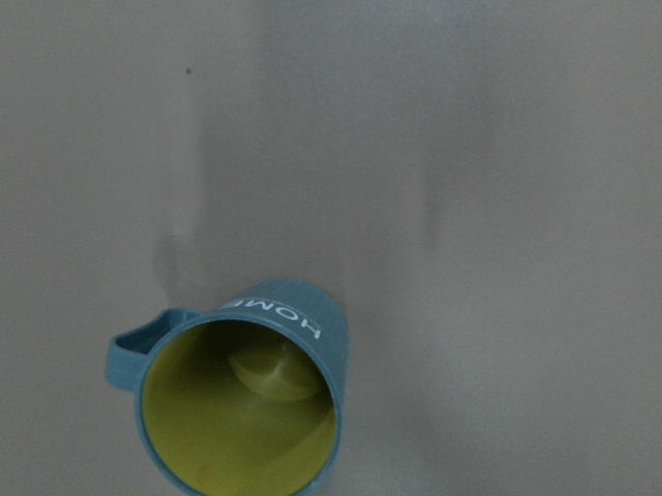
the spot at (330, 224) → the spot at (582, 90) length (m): 0.151
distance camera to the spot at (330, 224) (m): 0.272
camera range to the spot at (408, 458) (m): 0.282
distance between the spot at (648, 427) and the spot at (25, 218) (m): 0.384
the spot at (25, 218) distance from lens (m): 0.293
